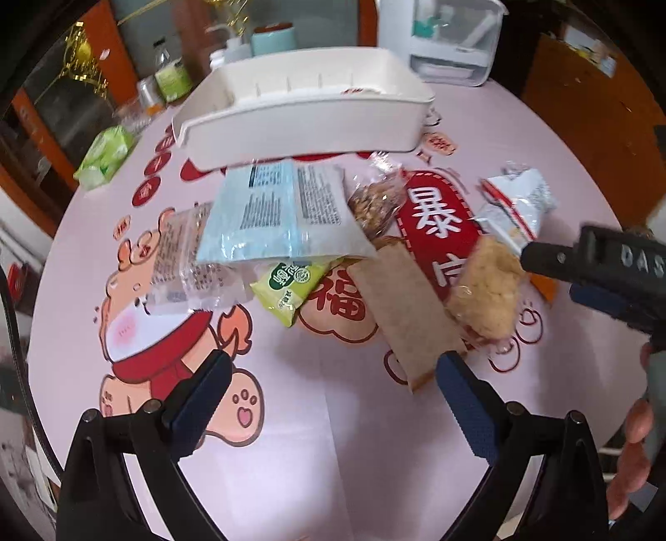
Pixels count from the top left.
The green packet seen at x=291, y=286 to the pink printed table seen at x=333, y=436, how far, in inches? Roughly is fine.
about 5 inches
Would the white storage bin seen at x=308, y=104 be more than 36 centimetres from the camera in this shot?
no
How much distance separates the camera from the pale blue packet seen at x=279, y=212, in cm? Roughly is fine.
about 19 centimetres
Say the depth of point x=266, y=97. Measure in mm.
about 380 millimetres
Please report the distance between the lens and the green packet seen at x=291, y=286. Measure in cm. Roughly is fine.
about 20 centimetres
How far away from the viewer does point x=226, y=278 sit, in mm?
about 195 millimetres
